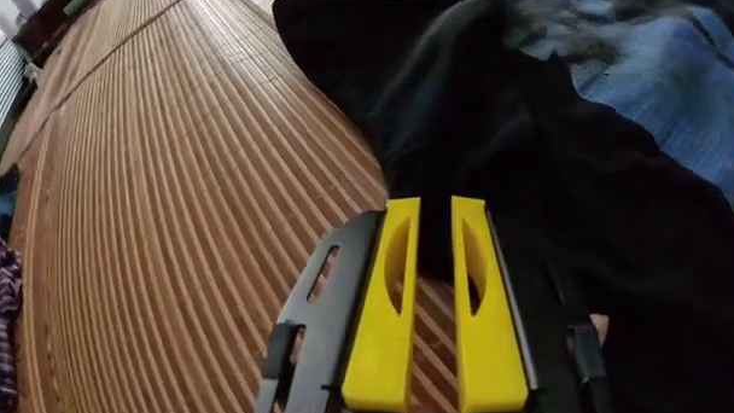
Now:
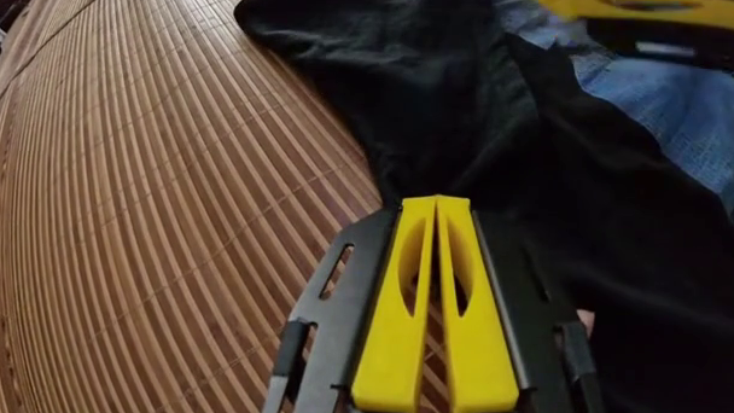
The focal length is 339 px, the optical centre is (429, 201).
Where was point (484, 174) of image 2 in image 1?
[484, 182]
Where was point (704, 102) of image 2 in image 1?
[704, 96]
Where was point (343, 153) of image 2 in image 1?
[358, 167]
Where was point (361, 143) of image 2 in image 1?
[374, 157]
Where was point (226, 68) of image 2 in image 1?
[254, 96]
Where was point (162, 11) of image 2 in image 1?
[193, 48]
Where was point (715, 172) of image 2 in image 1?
[715, 163]
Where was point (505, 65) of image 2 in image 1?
[504, 80]
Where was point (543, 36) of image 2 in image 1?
[542, 49]
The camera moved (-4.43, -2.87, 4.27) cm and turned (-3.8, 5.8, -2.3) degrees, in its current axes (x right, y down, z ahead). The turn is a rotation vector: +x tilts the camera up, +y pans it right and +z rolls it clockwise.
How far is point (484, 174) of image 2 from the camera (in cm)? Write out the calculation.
Match in image 1: (484, 182)
Lens distortion: small
Without the rotation = (484, 182) rotated by (3.8, -5.8, 2.3) degrees = (451, 161)
Disparity in x = 451 − 484 = -33 px
Pixels from centre = 451 − 429 = 22 px
Depth = (focal length × move right − pixels from centre × move ahead) ÷ disparity = (339 × (-4.43) − 22 × 4.27) ÷ (-33) = (-1501.77 − 93.94) ÷ (-33) = -1595.71 ÷ (-33) = 48.4 cm
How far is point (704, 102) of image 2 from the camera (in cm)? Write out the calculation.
Match in image 1: (704, 96)
Lens distortion: too large to triangulate
Depth ≈ 54.8 cm
